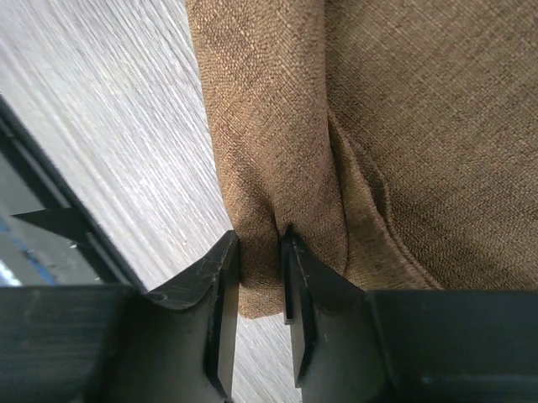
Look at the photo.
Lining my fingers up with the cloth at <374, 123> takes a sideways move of 4 centimeters to the right.
